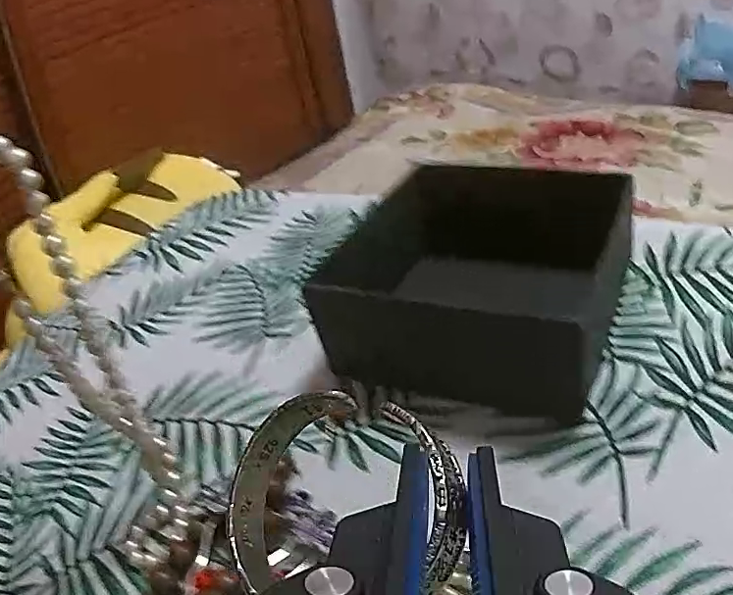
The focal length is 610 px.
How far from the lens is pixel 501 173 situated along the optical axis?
0.327 metres

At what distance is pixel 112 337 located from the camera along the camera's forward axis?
38.8cm

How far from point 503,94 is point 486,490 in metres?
1.479

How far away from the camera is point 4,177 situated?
857 millimetres

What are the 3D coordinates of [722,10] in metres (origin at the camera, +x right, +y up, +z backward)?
(1.145, 0.980, -1.590)

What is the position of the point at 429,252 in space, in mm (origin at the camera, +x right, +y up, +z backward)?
(38, 27, -364)

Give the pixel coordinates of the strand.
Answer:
(53, 246)

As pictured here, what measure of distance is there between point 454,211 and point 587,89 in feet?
6.336

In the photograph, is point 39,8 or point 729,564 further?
point 39,8

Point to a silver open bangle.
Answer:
[280,468]

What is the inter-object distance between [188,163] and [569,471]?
0.752m

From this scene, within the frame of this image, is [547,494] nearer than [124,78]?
Yes

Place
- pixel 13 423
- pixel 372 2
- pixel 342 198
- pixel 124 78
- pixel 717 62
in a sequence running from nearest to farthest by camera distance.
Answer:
pixel 13 423
pixel 342 198
pixel 124 78
pixel 717 62
pixel 372 2

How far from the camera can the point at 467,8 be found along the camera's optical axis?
2049mm

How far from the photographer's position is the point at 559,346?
217 mm

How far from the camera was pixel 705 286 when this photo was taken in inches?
11.35

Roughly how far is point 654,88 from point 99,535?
214.0cm

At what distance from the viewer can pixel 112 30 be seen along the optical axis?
0.949 meters

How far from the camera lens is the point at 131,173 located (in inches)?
31.06
